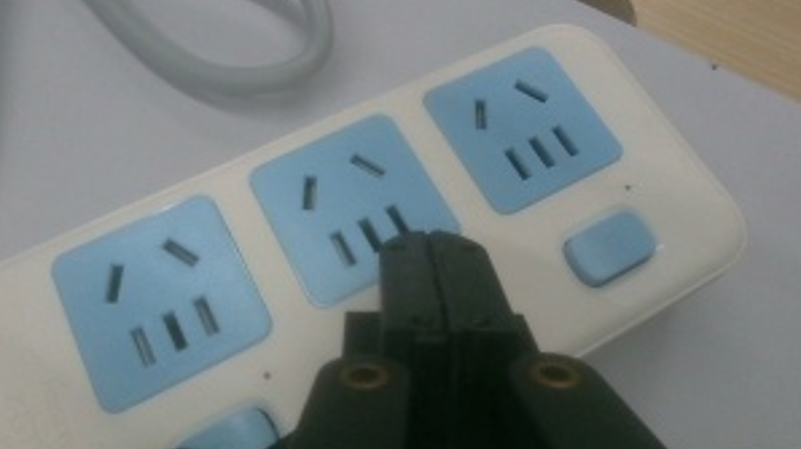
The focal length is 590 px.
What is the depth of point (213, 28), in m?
0.172
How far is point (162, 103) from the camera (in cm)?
16.2
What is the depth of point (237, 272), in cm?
11.4
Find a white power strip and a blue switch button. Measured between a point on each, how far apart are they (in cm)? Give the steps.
White power strip: at (159, 323), depth: about 11.0 cm
Blue switch button: at (611, 248), depth: about 11.8 cm
Offset across the image: about 8.9 cm
Depth offset = 11.8 - 11.0 = 0.8 cm
Total distance = sqrt(offset across the image^2 + depth offset^2) = sqrt(8.9^2 + 0.8^2) = 8.9 cm
